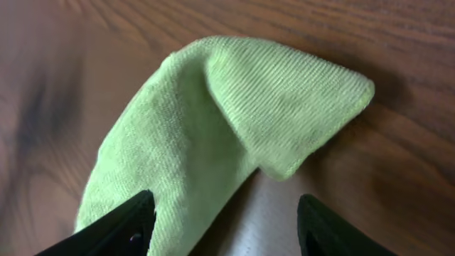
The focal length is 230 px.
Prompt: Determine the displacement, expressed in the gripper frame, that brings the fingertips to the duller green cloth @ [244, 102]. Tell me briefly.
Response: About 0.4 inches right, 1.3 inches up and 1.6 inches forward.

